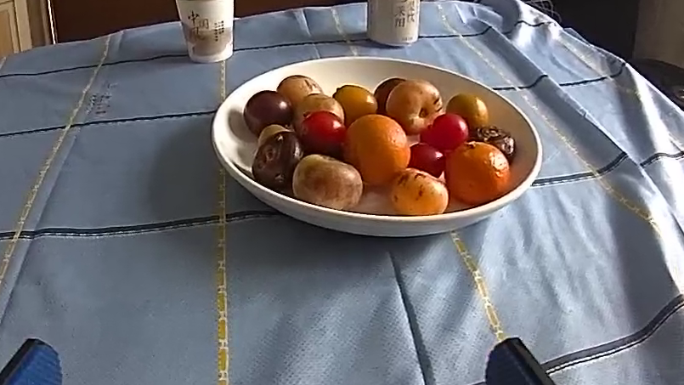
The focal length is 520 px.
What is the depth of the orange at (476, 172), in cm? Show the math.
Physical span ~ 4.2 cm
Edges: (463, 145), (491, 201)
Span in the image = sqrt((491 - 463)**2 + (201 - 145)**2) = 63 px
Depth = focal length * physical span / span in the image = 520 * 4.2 / 63 = 34.7 cm
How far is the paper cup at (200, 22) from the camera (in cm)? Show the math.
Physical span ~ 6.0 cm
Edges: (181, 22), (233, 22)
Span in the image = 233 - 181 = 52 px
Depth = focal length * physical span / span in the image = 520 * 6.0 / 52 = 60.0 cm
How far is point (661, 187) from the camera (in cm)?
36.3
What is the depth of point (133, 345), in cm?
28.1
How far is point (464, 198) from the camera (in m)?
0.342
